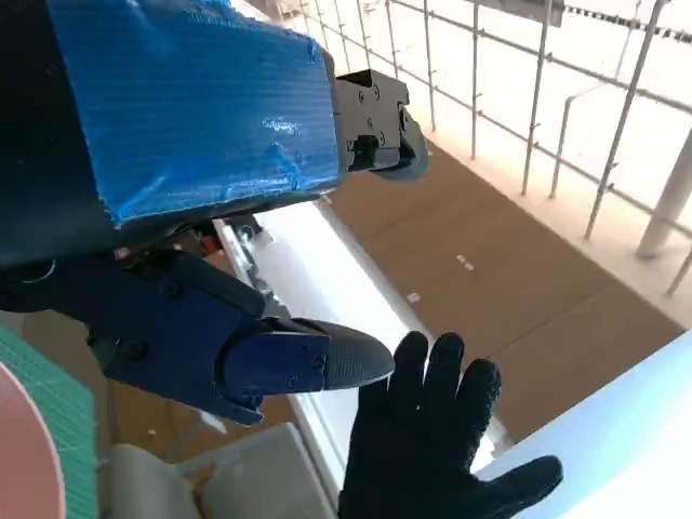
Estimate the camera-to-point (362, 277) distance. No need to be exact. Roughly 2.6 m from the viewpoint.
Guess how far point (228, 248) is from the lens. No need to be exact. 2.7 m.
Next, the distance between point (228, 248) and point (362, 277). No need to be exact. Just about 0.9 m.
